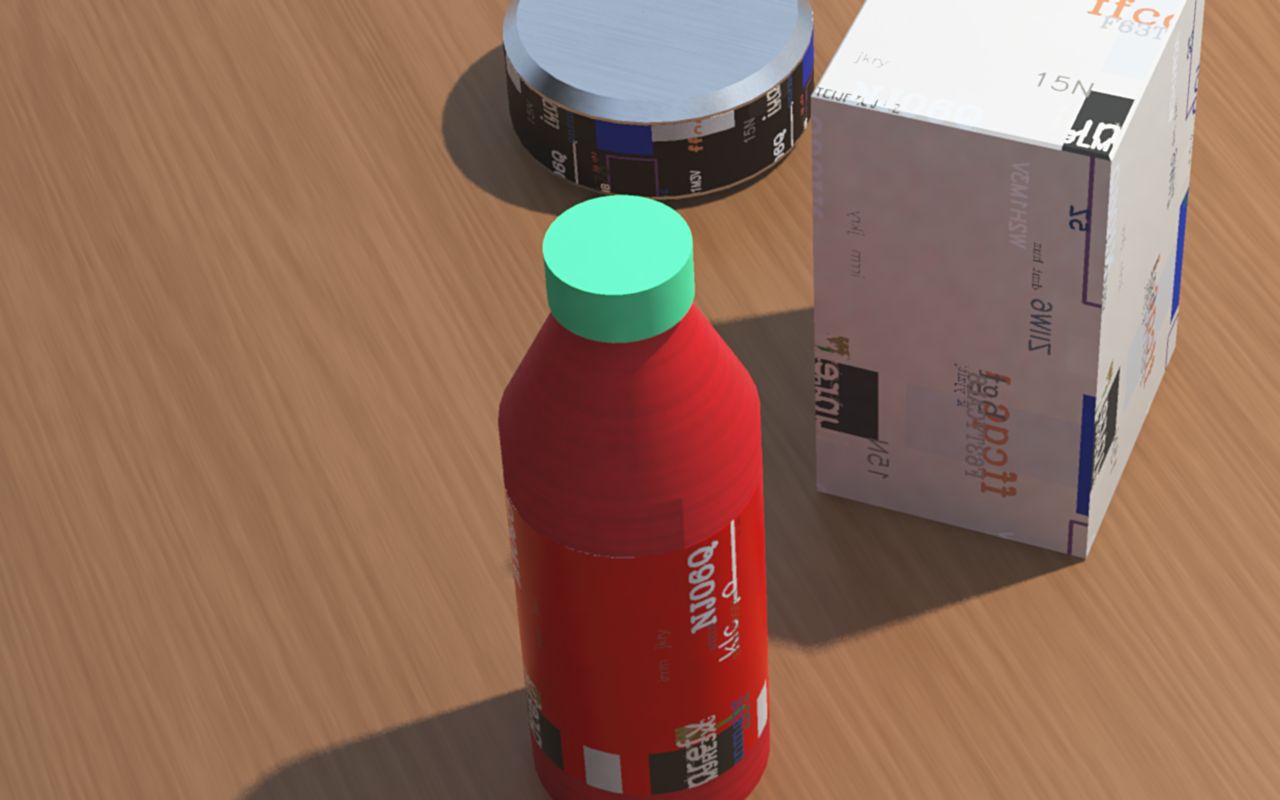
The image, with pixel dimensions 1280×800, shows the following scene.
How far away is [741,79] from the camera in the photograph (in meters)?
0.913

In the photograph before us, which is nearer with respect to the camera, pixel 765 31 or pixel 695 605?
pixel 695 605

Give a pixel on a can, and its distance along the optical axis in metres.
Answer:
[658,90], 0.911 metres

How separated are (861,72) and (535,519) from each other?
13.2 cm

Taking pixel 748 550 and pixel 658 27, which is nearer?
pixel 748 550

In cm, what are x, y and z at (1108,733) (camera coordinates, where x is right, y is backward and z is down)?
(10.8, -79.0, 7.7)

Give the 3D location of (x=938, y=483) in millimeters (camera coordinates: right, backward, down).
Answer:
(72, -831, 20)

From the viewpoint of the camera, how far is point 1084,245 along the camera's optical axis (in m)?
0.761

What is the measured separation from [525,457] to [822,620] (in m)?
0.137

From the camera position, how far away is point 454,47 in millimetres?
985

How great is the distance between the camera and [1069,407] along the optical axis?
2.614 feet

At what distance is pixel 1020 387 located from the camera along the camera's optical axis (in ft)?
2.620

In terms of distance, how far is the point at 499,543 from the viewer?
0.843m

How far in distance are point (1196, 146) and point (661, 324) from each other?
0.298 m

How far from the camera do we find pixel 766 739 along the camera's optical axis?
0.783 m

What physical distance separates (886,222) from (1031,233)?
1.37 inches

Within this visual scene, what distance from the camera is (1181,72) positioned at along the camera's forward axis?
2.615ft

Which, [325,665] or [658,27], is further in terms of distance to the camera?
[658,27]
